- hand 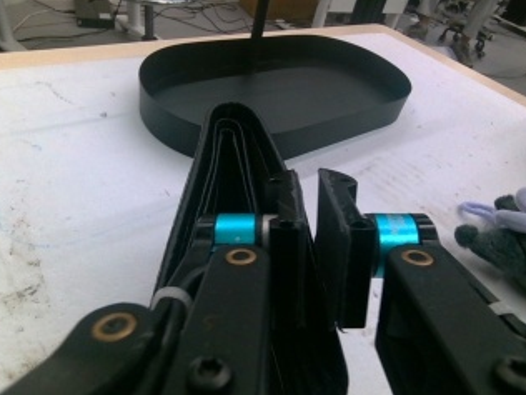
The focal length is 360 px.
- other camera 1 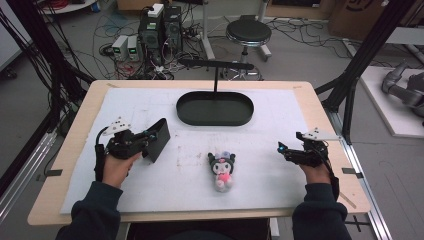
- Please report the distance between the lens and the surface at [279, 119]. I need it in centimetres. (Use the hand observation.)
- 33.9 cm
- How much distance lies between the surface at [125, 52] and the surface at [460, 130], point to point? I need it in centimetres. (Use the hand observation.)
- 37.1 cm
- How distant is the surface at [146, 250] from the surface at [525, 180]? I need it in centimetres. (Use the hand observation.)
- 35.6 cm
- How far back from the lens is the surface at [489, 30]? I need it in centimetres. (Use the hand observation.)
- 354.4 cm
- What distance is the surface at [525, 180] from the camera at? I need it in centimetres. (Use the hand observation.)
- 34.6 cm
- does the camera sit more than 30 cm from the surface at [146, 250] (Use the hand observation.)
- nope
